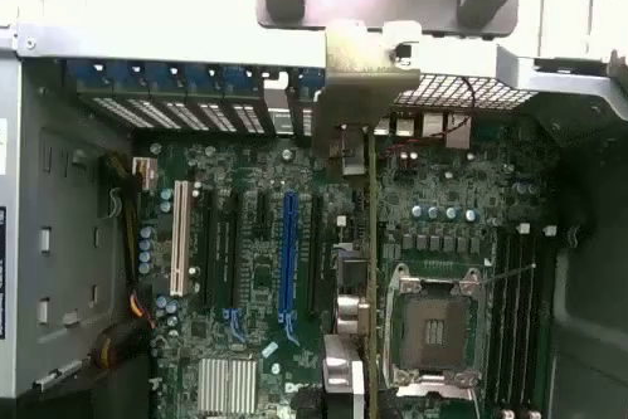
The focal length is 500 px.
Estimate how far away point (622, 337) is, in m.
0.297
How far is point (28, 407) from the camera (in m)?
0.244
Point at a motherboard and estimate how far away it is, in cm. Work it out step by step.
Pixel: (256, 234)
Opposite edges: (142, 298), (547, 281)
Apparent size = √((547 − 142)² + (298 − 281)²) = 405 px
Real size ≈ 31.0 cm
Depth = focal length × real size / apparent size = 500 × 31.0 / 405 = 38.3 cm
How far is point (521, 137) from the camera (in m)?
0.356
